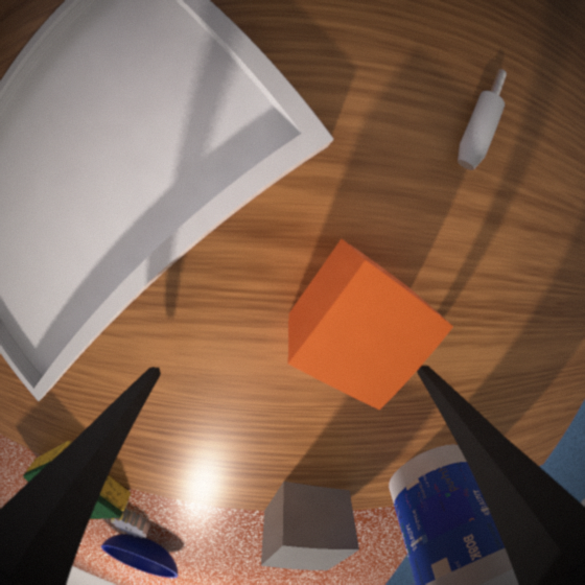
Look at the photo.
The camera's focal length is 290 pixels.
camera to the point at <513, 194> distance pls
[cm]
9.6 centimeters

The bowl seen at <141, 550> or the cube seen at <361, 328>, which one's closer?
the cube

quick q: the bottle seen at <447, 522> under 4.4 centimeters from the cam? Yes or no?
no

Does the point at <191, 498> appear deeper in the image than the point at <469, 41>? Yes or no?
yes

